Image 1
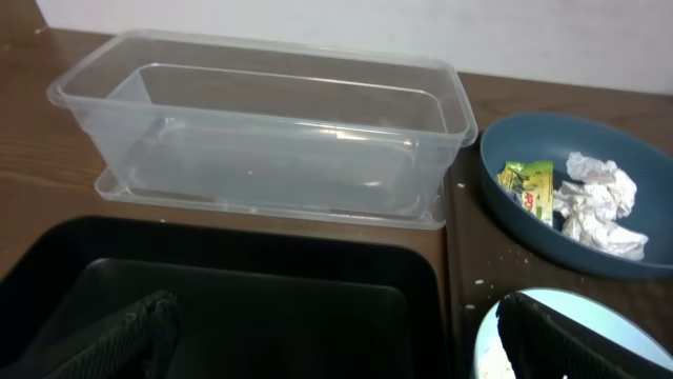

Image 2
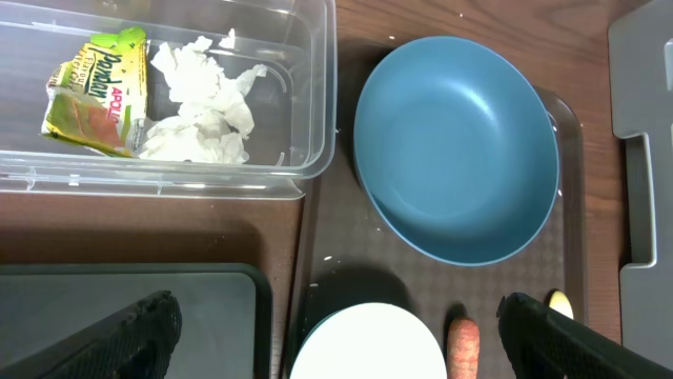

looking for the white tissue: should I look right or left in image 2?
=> left
